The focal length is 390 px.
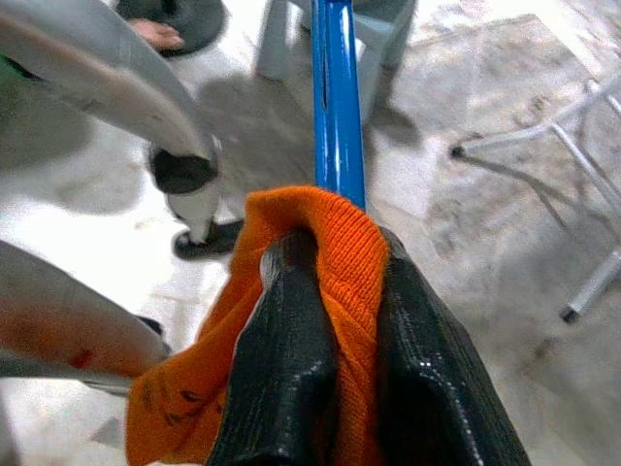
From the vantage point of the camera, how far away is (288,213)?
0.273 ft

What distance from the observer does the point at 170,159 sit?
1.685ft

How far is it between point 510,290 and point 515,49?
2.581ft

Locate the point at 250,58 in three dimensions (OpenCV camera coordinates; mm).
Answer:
(-163, -470, 1085)

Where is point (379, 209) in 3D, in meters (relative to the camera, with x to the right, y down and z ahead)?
(0.174, -0.047, 0.973)

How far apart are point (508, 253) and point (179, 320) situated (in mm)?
793

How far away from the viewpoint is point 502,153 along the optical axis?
1081mm

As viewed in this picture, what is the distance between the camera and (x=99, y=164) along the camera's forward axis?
3.022 feet

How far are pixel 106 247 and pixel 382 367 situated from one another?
3.018ft

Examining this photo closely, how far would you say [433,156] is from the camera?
1.045m

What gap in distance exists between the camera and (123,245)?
2.820ft

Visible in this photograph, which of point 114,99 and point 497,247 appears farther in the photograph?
point 497,247

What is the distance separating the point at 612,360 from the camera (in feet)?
3.018

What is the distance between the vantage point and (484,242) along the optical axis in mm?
977

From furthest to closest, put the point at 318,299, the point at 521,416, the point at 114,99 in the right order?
the point at 521,416 → the point at 114,99 → the point at 318,299

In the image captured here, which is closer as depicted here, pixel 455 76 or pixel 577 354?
pixel 577 354

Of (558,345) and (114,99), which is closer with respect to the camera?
(114,99)

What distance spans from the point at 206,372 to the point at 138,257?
32.50 inches

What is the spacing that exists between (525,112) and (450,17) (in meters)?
0.386

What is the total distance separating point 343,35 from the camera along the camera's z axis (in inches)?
5.27

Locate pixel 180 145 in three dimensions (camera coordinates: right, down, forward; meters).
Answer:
(-0.162, -0.105, 0.494)

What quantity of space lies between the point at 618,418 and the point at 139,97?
114.1cm

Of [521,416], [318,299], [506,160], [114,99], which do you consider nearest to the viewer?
[318,299]
